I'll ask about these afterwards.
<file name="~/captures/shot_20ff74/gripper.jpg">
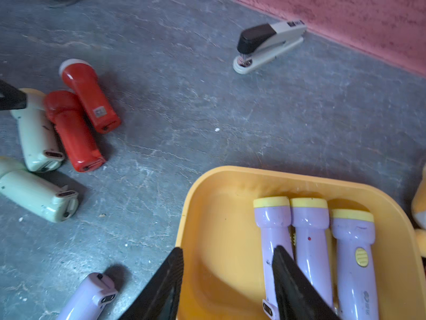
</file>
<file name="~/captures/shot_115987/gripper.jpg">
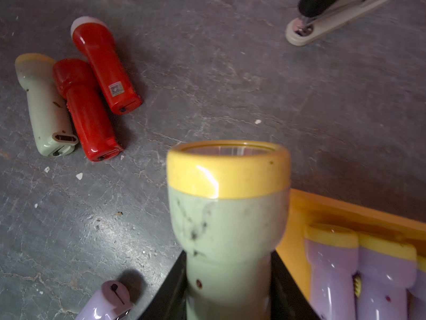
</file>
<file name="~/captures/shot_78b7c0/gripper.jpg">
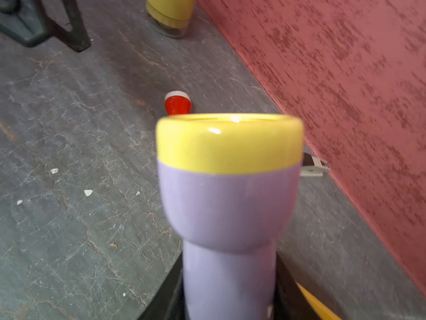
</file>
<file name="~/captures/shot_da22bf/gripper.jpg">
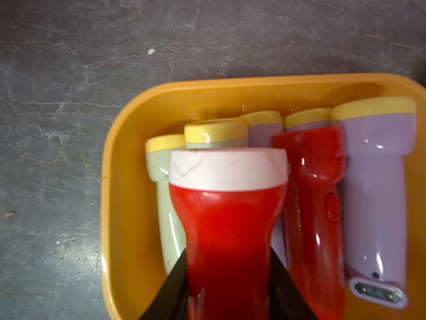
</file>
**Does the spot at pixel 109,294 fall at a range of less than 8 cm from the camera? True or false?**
False

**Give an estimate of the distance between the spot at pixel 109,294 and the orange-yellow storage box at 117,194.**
5.6 cm

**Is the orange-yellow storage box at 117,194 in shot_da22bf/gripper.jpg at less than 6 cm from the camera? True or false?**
False

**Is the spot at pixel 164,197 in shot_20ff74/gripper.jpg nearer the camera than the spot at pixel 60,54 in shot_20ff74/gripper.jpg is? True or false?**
True

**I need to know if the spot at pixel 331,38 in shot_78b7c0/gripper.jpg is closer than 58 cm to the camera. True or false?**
True

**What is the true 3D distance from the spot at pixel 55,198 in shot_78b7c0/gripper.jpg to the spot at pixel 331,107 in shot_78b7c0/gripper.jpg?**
55.0 cm

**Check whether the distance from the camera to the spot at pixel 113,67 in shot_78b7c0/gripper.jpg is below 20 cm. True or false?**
False

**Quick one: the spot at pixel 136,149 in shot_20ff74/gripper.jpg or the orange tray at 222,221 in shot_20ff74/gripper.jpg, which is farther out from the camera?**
The spot at pixel 136,149 in shot_20ff74/gripper.jpg

